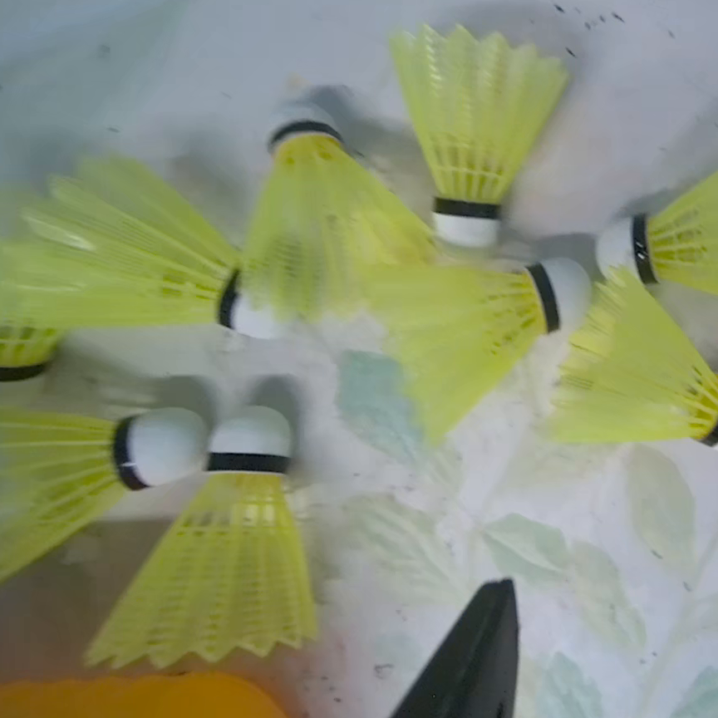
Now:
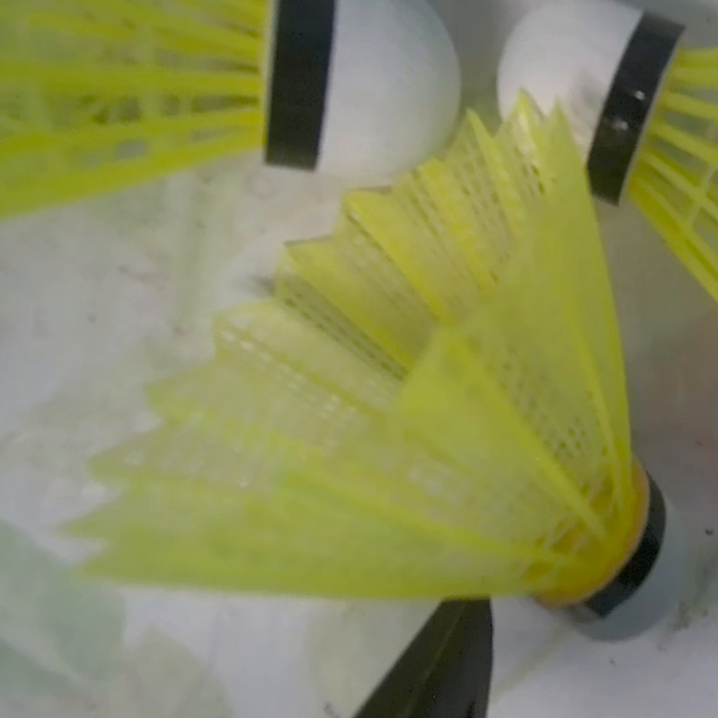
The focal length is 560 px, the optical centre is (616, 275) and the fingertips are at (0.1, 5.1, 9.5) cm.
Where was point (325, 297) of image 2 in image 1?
[576, 376]
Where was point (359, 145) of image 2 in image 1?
[570, 313]
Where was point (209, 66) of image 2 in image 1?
[519, 317]
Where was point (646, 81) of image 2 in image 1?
[641, 239]
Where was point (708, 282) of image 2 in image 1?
[714, 291]
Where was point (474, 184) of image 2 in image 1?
[608, 305]
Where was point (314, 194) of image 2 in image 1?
[559, 342]
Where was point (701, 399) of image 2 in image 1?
out of view
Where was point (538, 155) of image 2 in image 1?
[623, 283]
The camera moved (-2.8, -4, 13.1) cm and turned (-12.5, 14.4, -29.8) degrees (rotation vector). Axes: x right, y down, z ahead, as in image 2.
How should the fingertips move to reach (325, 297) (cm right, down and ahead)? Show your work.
In image 1: (576, 376)
Lens distortion: small, but non-square pixels can throw off triangulation
Depth ~ 9.0 cm
Right of the camera = (x - centre x) * depth / focal length = (325 - 616) * 9.0 / 560 = -4.7 cm
Down from the camera = (y - centre y) * depth / focal length = (297 - 275) * 9.0 / 560 = 0.4 cm
Offset = (right, down, depth) - fingertips = (-4.7, 0.4, 9.0) - (0.1, 5.1, 9.5) = (-4.8, -4.7, -0.5) cm
Would closing now pinch that exact spot? no
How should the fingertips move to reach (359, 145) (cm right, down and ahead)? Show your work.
In image 1: (570, 313)
Lens distortion: small
Corrected for the turn = (570, 313) rotated by (12.5, -14.4, 29.8) degrees = (445, 126)
Shift in x = 445 - 359 = 86 px
Pixels from centre = 445 - 616 = -171 px
Depth = (focal length * move right - pixels from centre * move ahead) / shift = (560 * (-2.8) - (-171) * 13.1) / 86 = (-1568 - (-2240.1)) / 86 = 672.1 / 86 = 7.8 cm
Right of the camera = (x - centre x) * depth / focal length = (359 - 616) * 7.8 / 560 = -3.6 cm
Down from the camera = (y - centre y) * depth / focal length = (145 - 275) * 7.8 / 560 = -1.8 cm
Offset = (right, down, depth) - fingertips = (-3.6, -1.8, 7.8) - (0.1, 5.1, 9.5) = (-3.7, -6.9, -1.7) cm
Would closing now pinch that exact spot? no
